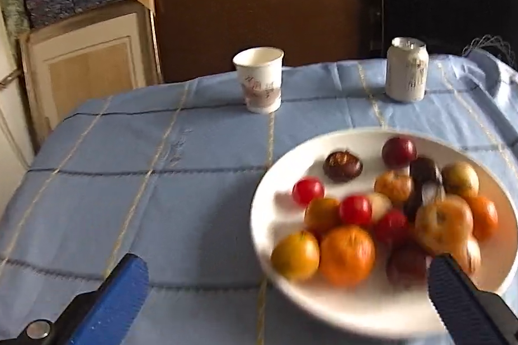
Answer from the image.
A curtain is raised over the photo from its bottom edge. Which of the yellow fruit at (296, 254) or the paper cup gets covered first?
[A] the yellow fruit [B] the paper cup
[A] the yellow fruit

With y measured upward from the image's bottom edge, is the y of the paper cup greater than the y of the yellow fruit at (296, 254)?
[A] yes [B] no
[A] yes

